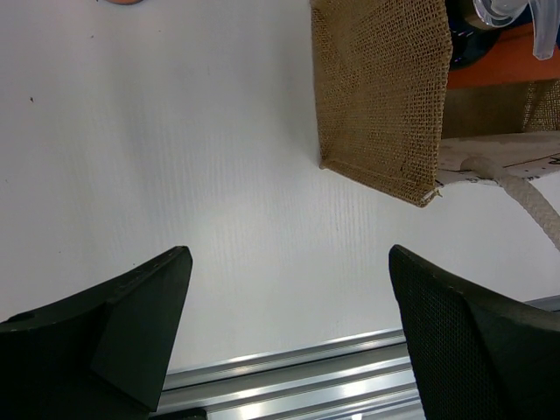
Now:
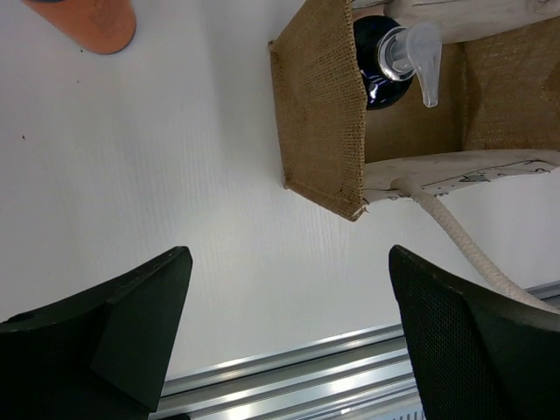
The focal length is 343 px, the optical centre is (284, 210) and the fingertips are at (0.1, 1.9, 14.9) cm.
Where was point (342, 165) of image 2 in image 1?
[406, 139]
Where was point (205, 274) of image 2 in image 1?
[226, 262]
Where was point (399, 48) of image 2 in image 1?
out of view
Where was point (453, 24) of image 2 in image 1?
out of view
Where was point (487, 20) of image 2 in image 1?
out of view
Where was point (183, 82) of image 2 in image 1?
[210, 42]
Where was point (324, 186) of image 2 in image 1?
[375, 165]
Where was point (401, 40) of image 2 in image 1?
out of view
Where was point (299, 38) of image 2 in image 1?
out of view
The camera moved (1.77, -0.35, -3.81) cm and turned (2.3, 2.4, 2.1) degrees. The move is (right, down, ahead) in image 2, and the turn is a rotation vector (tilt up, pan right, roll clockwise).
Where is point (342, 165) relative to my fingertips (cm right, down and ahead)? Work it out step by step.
In image 1: (406, 139)
Lens distortion: small
With the camera's turn undone = (406, 139) rotated by (-2.3, -2.4, -2.1) degrees = (387, 150)
Shift in x = 387 - 342 = 45 px
Pixels from centre = 387 - 284 = 103 px
Depth = (focal length * move right - pixels from centre * move ahead) / shift = (343 * 1.77 - 103 * (-3.81)) / 45 = (607.11 - (-392.43)) / 45 = 999.54 / 45 = 22.2 cm
Right of the camera = (x - centre x) * depth / focal length = (342 - 284) * 22.2 / 343 = 3.8 cm
Down from the camera = (y - centre y) * depth / focal length = (165 - 210) * 22.2 / 343 = -2.9 cm
Offset = (right, down, depth) - fingertips = (3.8, -2.9, 22.2) - (0.1, 1.9, 14.9) = (3.7, -4.8, 7.3) cm
Between the fingers? no
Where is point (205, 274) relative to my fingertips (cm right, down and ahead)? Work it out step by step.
In image 1: (226, 262)
Lens distortion: small
With the camera's turn undone = (226, 262) rotated by (-2.3, -2.4, -2.1) degrees = (213, 279)
Shift in x = 213 - 205 = 8 px, too small to triangulate
Estimated depth ~ 35.2 cm
Right of the camera = (x - centre x) * depth / focal length = (205 - 284) * 35.2 / 343 = -8.1 cm
Down from the camera = (y - centre y) * depth / focal length = (274 - 210) * 35.2 / 343 = 6.6 cm
Offset = (right, down, depth) - fingertips = (-8.1, 6.6, 35.2) - (0.1, 1.9, 14.9) = (-8.2, 4.7, 20.3) cm
Between the fingers? no
